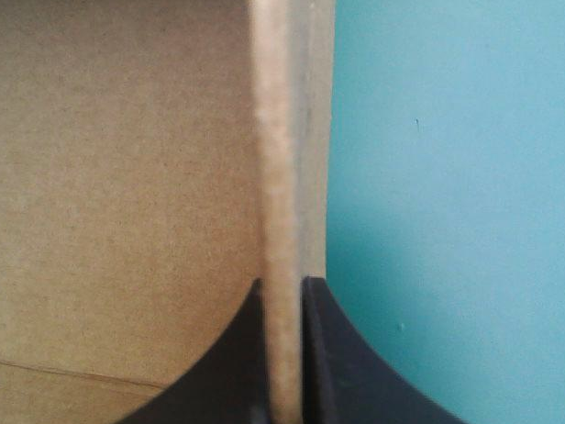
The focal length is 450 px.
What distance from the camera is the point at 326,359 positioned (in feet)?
0.269

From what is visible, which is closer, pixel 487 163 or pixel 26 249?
pixel 26 249

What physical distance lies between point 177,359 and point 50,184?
0.086m

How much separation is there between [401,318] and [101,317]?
242mm

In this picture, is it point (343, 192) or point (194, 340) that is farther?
point (343, 192)

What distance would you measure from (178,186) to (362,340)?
10.7cm

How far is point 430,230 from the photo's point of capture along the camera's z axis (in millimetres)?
365

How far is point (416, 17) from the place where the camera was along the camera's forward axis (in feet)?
1.309

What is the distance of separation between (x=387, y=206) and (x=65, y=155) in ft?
0.877

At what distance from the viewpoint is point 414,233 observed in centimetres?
36.9

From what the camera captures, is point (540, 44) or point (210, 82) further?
point (540, 44)

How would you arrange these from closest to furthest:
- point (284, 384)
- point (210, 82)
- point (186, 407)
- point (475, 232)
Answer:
1. point (186, 407)
2. point (284, 384)
3. point (210, 82)
4. point (475, 232)

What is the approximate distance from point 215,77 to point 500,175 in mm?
279

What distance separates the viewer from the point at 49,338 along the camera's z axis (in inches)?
7.64

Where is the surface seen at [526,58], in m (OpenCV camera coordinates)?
(0.198, -0.125, 0.367)

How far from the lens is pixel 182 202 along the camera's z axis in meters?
0.174

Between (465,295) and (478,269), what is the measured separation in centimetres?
2.3

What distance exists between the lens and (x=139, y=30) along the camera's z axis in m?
0.161

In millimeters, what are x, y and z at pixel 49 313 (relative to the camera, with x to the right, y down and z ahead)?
(-96, 42, 191)

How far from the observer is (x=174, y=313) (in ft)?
0.607

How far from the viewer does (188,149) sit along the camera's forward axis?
0.169 m

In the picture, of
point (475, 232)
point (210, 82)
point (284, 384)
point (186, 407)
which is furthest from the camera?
point (475, 232)

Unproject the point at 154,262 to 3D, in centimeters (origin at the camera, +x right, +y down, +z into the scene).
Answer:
(-5.1, 2.0, 18.1)
